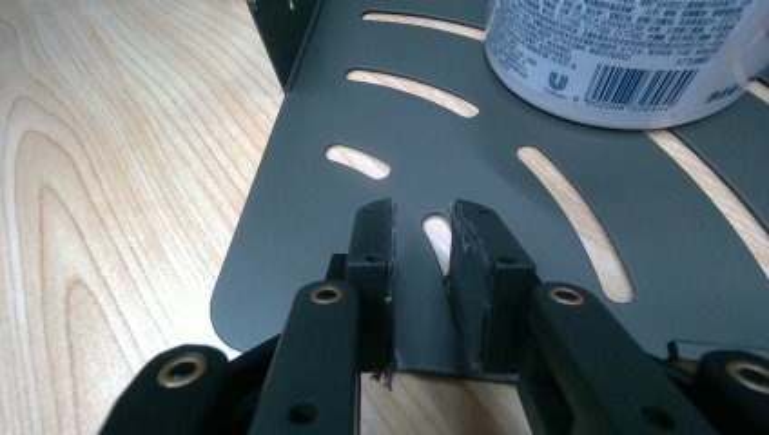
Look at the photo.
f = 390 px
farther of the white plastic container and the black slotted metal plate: The black slotted metal plate.
